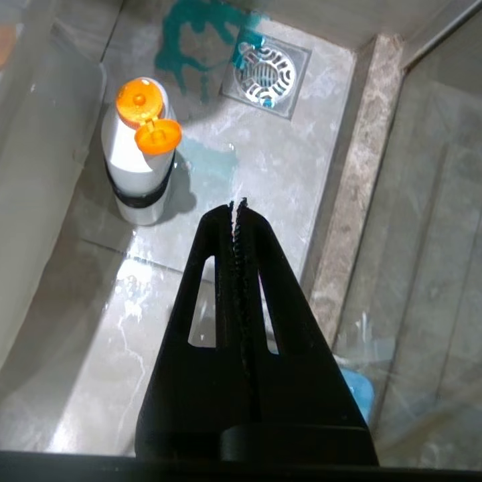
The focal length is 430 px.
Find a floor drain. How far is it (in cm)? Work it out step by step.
Location: (266, 76)
Endpoints: (231, 62), (301, 85)
Apparent size = √((301 - 231)² + (85 - 62)²) = 74 px
True size ≈ 10.2 cm
Distance = focal length · true size / apparent size = 430 · 10.2 / 74 = 59.3 cm
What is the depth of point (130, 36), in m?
0.574
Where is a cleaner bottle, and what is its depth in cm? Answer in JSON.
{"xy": [136, 165], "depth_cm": 31.7}
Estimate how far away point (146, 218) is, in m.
0.498
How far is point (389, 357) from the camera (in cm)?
53.6
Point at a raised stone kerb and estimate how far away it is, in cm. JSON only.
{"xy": [351, 181], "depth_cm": 52.7}
